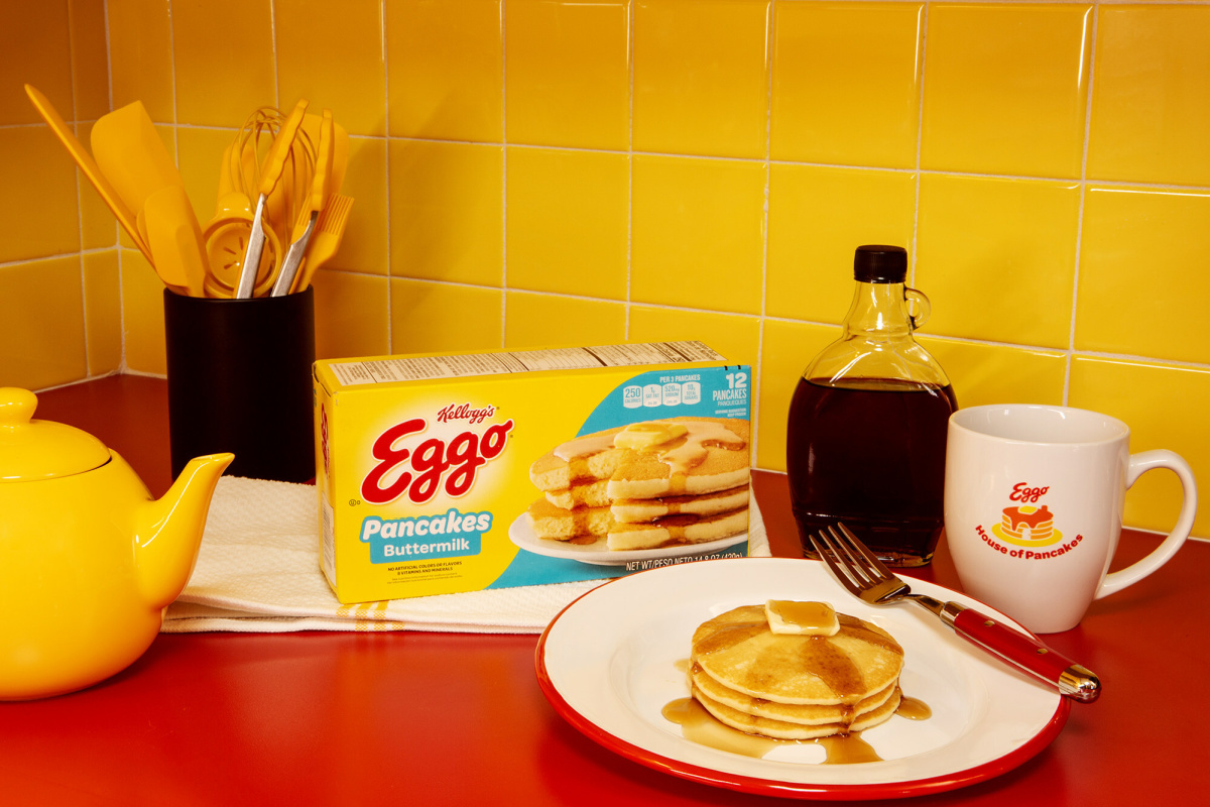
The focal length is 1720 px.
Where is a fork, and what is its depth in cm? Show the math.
Position in the image: (951, 614)
Opposite edges: (811, 540), (1099, 695)
Apparent size = √((1099 - 811)² + (695 - 540)²) = 327 px
Physical size ≈ 15.9 cm
Depth = focal length · physical size / apparent size = 1720 · 15.9 / 327 = 83.6 cm
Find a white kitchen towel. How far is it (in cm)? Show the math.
Position in the image: (303, 598)
Opposite edges: (196, 569), (767, 554)
Apparent size = √((767 - 196)² + (569 - 554)²) = 571 px
Physical size ≈ 30.5 cm
Depth = focal length · physical size / apparent size = 1720 · 30.5 / 571 = 91.9 cm
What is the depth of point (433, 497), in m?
0.903
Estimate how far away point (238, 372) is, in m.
1.072
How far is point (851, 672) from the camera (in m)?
0.799
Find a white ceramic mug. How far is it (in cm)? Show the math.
Position in the image: (1047, 508)
Opposite edges: (948, 441), (1148, 574)
Apparent size = √((1148 - 948)² + (574 - 441)²) = 240 px
Physical size ≈ 12.3 cm
Depth = focal length · physical size / apparent size = 1720 · 12.3 / 240 = 88.2 cm
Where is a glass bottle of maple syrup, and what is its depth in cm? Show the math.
Position in the image: (873, 423)
Opposite edges: (869, 546), (881, 246)
Apparent size = √((881 - 869)² + (546 - 246)²) = 300 px
Physical size ≈ 17.0 cm
Depth = focal length · physical size / apparent size = 1720 · 17.0 / 300 = 97.5 cm
